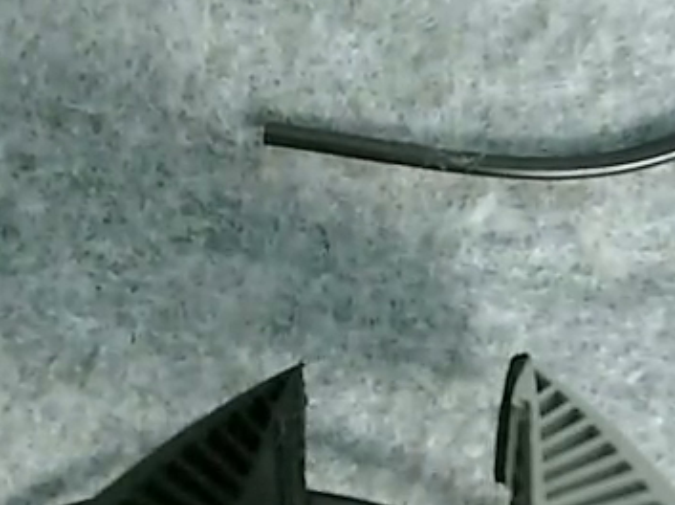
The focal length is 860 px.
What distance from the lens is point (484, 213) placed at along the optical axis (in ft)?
0.43

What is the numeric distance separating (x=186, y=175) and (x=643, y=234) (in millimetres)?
70

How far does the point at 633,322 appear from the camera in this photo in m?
0.13

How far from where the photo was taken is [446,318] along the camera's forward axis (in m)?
0.13

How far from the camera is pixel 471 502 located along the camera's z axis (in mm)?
135

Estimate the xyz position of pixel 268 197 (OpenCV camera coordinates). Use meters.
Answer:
(-0.011, -0.008, 0.133)

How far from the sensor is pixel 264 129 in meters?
0.13

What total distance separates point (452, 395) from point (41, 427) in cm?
6.5

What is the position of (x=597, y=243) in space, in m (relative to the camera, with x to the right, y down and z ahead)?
(0.040, -0.001, 0.132)

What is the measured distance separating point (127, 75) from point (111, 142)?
1.0 cm

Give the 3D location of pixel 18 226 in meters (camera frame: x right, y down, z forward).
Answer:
(-0.049, -0.004, 0.134)

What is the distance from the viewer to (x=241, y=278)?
0.440ft

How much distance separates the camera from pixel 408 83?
5.12 inches

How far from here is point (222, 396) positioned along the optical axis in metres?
0.14

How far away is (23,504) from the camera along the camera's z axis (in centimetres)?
13.9

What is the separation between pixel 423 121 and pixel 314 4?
0.02 metres

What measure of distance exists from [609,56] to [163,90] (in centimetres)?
6.7

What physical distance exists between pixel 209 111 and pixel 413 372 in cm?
5.1
